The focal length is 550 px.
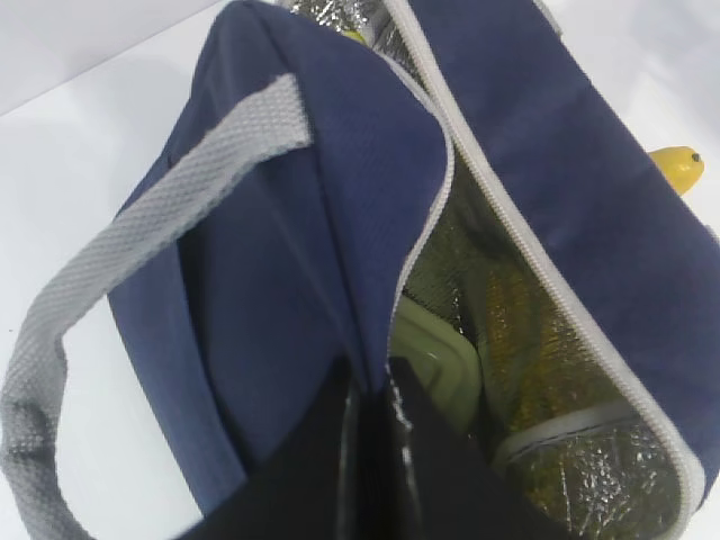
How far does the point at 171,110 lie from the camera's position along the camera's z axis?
38.7cm

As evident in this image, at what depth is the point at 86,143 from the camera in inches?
14.45

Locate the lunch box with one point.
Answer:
(439, 360)

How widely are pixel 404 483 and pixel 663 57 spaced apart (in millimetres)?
521

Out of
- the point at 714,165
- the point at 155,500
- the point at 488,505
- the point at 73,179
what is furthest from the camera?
the point at 714,165

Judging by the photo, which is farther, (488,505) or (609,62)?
(609,62)

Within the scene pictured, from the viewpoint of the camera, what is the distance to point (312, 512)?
6.5 cm

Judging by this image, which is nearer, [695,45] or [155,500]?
[155,500]

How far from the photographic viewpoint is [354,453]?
0.083 m

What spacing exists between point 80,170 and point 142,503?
0.678 feet

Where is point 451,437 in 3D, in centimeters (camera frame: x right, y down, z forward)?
(1.4, 2.8, 8.5)

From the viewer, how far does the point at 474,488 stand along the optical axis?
7.1cm

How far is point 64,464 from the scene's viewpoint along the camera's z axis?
0.951 ft

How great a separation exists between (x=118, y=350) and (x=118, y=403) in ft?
0.100

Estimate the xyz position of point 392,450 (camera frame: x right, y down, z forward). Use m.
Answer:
(0.005, 0.030, 0.084)

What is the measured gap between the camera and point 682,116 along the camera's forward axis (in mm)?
457

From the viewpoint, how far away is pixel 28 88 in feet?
1.202

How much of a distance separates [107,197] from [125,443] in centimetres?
15.2
